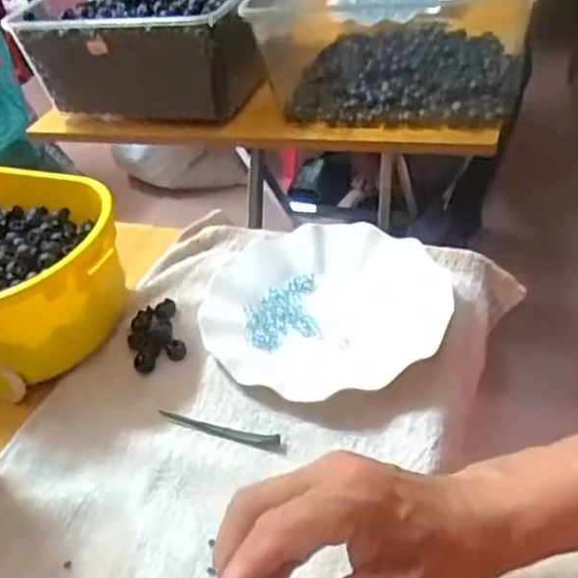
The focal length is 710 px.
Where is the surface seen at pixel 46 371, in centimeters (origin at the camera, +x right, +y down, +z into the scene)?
(-18.0, 6.1, 52.3)

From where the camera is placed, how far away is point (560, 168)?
4.610 ft

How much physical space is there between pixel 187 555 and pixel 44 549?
0.089 meters

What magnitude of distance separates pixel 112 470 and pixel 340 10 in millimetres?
874

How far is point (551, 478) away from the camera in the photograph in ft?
1.202

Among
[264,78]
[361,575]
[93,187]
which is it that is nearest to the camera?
[361,575]

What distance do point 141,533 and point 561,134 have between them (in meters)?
1.174

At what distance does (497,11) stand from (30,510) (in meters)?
1.080

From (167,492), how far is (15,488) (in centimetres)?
10.5

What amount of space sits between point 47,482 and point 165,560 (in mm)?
104

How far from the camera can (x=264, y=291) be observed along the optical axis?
574mm

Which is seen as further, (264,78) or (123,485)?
(264,78)

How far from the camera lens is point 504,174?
1.365 metres

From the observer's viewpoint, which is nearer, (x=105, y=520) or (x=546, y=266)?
(x=105, y=520)

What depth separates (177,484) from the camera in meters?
0.453

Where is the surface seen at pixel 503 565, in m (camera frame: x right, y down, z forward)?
(0.100, 0.129, 0.345)

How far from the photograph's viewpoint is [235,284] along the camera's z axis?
57.8 centimetres

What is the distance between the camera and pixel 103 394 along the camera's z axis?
52.9cm

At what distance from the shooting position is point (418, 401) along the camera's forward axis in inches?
18.60

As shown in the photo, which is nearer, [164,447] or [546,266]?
[164,447]

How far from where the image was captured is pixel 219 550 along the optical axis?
336 millimetres

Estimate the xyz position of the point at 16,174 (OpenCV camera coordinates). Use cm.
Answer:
(-23.5, -9.9, 60.0)

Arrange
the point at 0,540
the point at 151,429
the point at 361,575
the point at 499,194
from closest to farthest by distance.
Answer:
the point at 361,575 → the point at 0,540 → the point at 151,429 → the point at 499,194
